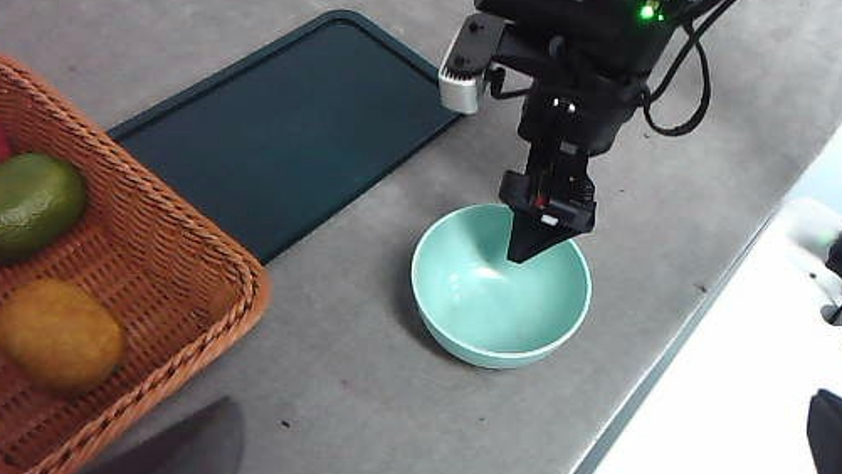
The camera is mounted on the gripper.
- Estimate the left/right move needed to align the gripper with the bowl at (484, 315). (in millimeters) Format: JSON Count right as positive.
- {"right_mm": -32}
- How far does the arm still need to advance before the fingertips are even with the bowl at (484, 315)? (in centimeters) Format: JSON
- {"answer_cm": 38}
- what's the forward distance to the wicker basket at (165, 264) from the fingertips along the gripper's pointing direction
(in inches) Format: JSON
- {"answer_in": 14}
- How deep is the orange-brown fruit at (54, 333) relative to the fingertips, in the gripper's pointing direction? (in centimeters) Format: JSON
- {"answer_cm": 27}
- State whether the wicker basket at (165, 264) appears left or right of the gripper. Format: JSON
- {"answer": "left"}
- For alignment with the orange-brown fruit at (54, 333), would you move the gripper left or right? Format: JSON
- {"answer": "left"}
